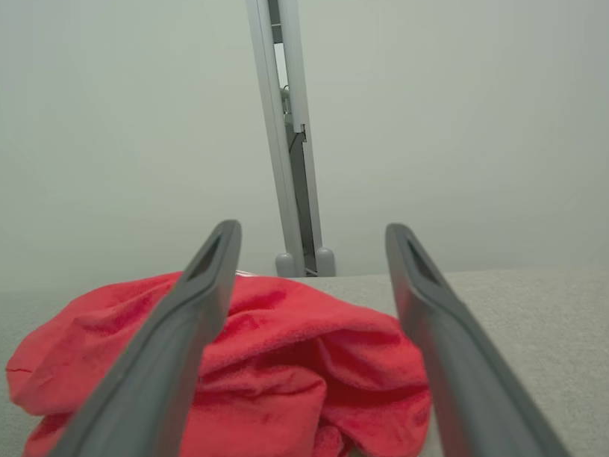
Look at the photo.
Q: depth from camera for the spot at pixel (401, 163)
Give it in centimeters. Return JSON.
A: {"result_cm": 68}
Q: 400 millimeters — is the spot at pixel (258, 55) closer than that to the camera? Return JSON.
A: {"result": false}
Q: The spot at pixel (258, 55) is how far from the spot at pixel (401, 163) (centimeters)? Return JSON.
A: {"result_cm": 32}
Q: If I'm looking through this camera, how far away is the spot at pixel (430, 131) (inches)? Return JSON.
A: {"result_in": 26}
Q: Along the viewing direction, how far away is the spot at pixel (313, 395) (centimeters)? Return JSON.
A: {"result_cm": 17}
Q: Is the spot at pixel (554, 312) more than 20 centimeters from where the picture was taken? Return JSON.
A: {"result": true}
